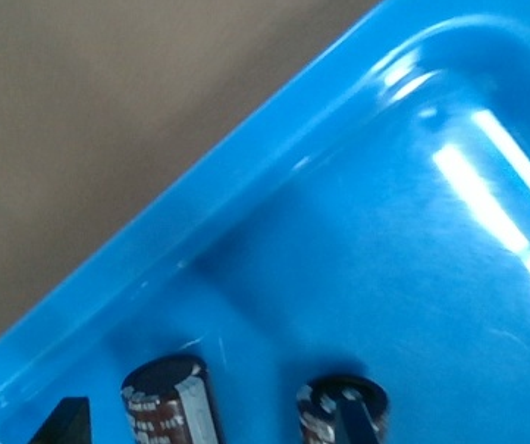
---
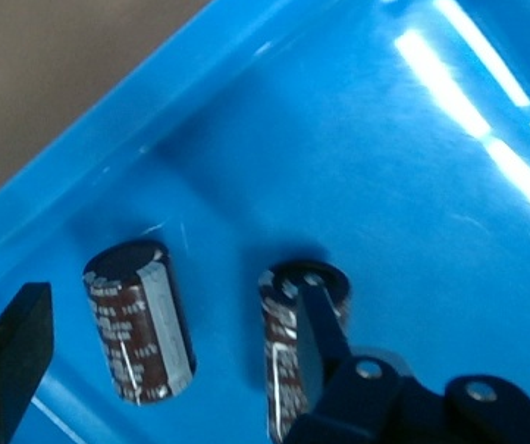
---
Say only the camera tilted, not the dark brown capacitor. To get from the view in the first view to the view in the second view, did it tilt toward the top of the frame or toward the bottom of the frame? toward the bottom of the frame
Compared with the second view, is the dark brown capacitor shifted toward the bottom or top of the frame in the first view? bottom
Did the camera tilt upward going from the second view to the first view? yes
